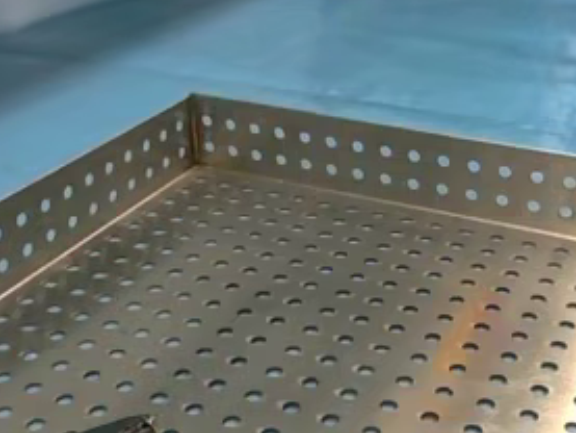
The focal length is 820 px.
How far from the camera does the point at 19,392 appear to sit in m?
0.280

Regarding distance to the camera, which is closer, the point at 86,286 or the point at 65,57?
the point at 86,286

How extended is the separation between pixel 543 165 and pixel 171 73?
36.3 cm

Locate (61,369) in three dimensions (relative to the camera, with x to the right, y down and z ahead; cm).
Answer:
(-8.1, 5.5, 29.5)

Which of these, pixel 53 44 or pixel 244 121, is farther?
pixel 53 44

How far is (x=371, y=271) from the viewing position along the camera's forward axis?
34.7 cm

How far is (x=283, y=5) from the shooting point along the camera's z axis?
847 mm

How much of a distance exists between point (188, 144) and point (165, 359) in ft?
0.573

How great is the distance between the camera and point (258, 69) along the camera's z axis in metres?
0.664

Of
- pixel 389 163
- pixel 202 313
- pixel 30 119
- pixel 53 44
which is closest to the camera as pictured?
pixel 202 313

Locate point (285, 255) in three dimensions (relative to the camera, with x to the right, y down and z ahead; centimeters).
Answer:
(0.0, 1.8, 36.2)

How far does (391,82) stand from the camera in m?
0.633

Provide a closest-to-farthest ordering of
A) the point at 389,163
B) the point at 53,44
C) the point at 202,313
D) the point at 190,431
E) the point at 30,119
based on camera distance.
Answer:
the point at 190,431 < the point at 202,313 < the point at 389,163 < the point at 30,119 < the point at 53,44

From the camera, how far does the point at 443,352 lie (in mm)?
293

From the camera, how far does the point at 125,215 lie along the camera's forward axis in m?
0.401

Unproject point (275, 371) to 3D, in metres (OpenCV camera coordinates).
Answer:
(-0.004, 0.055, 0.289)

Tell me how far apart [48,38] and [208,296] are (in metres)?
0.490

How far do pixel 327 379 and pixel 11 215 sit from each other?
0.152 metres

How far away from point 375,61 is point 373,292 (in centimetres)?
38.5

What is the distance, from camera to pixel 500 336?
0.990 ft

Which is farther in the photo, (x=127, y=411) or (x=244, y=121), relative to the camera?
(x=244, y=121)

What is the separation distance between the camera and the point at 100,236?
0.382 meters
